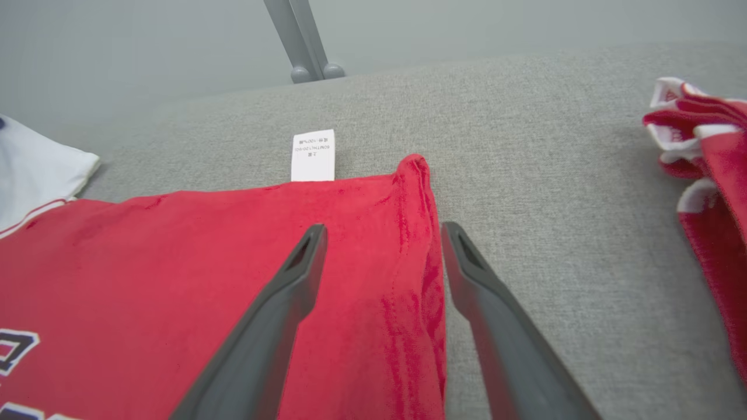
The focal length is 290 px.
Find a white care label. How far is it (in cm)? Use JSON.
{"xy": [312, 159], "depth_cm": 17.2}
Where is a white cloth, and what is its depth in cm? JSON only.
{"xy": [55, 172], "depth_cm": 24.1}
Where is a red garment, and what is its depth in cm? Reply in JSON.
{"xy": [136, 276], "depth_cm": 15.3}
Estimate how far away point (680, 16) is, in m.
0.40
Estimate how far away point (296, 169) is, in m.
0.17
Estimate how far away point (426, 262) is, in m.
0.13
